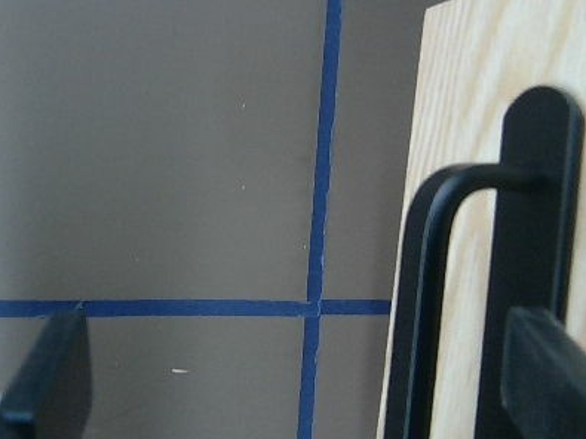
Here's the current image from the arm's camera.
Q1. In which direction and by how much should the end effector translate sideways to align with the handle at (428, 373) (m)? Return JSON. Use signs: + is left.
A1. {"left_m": -0.035}

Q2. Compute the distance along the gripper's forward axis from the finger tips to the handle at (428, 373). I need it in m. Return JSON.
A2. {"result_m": 0.017}

